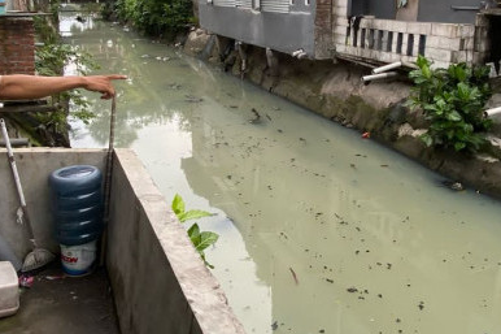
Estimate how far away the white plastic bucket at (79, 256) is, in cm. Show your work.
Endpoints: (60, 256), (97, 256)
Actual span ~ 24.1 cm
Span in pixels = 97 - 60 = 37 px
Focal length ~ 490 px
Distance from the camera = focal length * actual span / span in pixels = 490 * 24.1 / 37 = 319.2 cm
